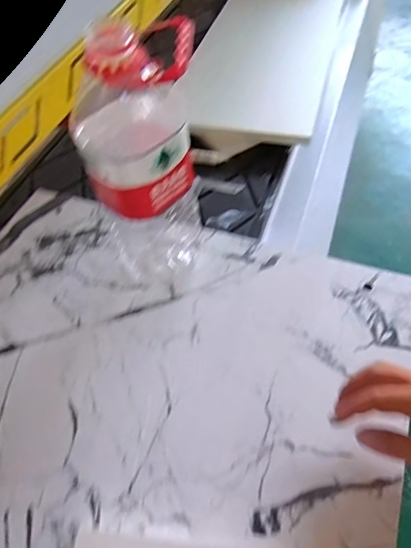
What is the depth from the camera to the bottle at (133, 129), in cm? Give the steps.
Edge pixels: (128, 21), (128, 219)
True size across the line of sight ≈ 22.0 cm
Size in the image = 219 − 21 = 198 px
Focal length ≈ 420 px
Distance from the camera = focal length × true size / size in the image = 420 × 22.0 / 198 = 46.7 cm
